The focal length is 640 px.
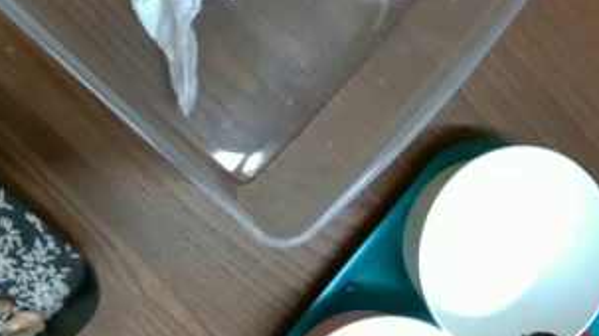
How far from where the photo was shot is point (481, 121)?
0.417 m

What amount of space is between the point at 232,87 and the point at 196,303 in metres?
0.130

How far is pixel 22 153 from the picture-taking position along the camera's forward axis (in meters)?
0.346

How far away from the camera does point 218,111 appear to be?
0.372m

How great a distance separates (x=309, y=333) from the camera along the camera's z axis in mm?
374

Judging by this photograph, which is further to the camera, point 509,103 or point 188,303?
point 509,103

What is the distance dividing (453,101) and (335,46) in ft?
0.273

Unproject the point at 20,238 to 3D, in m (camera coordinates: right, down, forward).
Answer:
(-0.158, 0.040, 0.348)

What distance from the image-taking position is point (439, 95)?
298 mm

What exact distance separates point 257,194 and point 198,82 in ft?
0.248

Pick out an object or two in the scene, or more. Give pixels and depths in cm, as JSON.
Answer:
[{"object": "white cup", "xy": [518, 248], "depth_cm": 39.7}]

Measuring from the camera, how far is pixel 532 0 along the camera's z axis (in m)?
0.416

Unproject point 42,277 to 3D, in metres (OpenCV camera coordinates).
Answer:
(-0.147, 0.063, 0.354)

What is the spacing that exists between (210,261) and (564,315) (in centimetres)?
20.2

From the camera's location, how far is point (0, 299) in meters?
0.348

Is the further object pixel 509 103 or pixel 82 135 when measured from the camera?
pixel 509 103

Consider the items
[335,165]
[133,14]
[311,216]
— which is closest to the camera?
[311,216]

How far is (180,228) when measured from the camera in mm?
375
